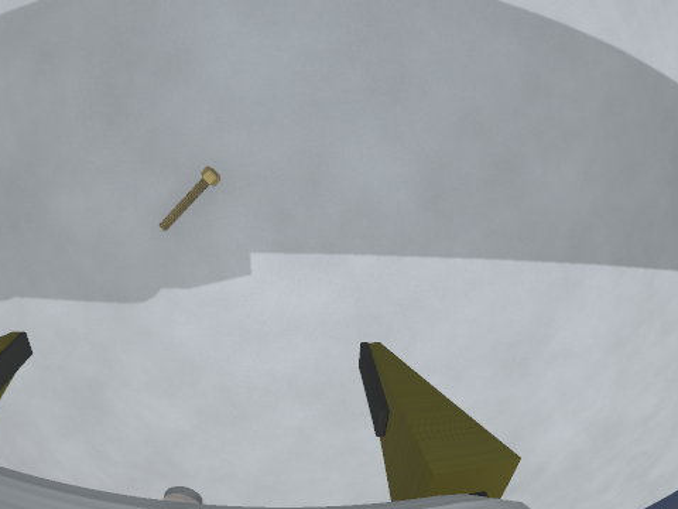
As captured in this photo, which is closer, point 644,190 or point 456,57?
point 456,57

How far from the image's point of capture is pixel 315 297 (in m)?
0.156

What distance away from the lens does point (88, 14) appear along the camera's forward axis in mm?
110

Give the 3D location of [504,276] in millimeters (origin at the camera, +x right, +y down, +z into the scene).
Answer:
(71, 9, 161)

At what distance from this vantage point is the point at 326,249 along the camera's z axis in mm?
150

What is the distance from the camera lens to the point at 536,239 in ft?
0.516

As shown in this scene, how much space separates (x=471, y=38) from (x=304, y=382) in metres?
0.156

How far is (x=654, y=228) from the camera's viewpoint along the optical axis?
0.162 meters

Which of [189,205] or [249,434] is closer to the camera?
[189,205]

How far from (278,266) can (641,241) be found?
179 millimetres

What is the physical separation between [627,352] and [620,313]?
0.033 metres

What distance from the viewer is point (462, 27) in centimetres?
12.7

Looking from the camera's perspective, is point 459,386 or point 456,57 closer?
point 456,57

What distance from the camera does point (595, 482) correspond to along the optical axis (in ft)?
0.759

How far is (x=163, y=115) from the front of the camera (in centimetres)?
12.8

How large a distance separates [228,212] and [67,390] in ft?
0.432

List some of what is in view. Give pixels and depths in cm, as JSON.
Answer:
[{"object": "bolt", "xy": [191, 197], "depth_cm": 13.4}]

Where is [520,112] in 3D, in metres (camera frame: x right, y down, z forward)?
(0.072, -0.055, 0.139)
